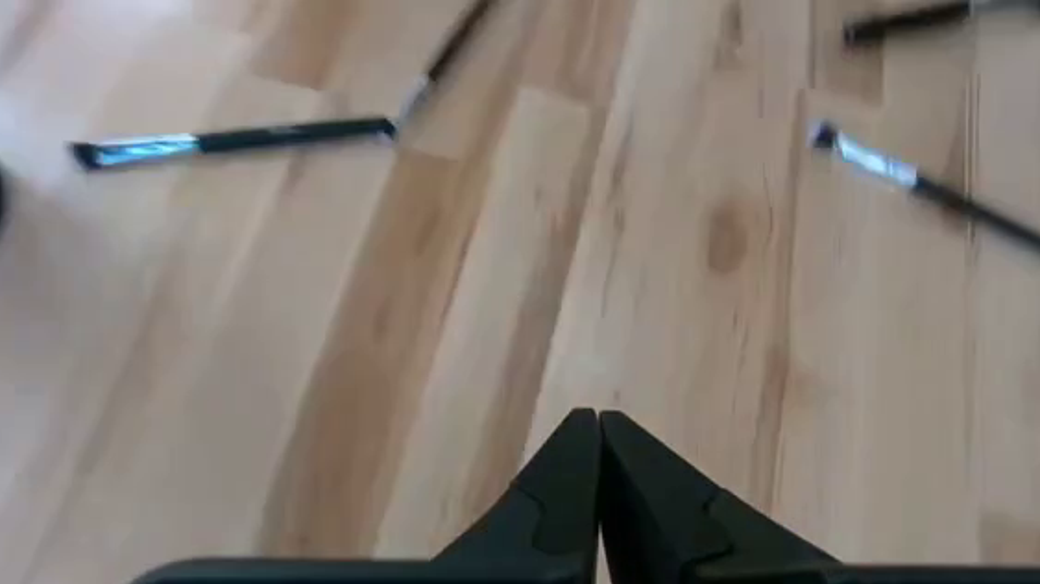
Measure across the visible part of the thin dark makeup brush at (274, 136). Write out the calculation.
True span ~ 13.2 cm
Edges: (77, 157), (391, 125)
Apparent span = sqrt((391 - 77)**2 + (157 - 125)**2) = 316 px
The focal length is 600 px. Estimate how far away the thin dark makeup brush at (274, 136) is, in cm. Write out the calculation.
Depth = focal length * true span / apparent span = 600 * 13.2 / 316 = 25.1 cm
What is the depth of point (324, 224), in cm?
25.4
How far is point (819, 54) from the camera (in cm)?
30.6
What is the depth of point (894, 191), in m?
0.282
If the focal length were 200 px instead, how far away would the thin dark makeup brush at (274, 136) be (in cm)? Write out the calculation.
Depth = focal length * true span / apparent span = 200 * 13.2 / 316 = 8.4 cm
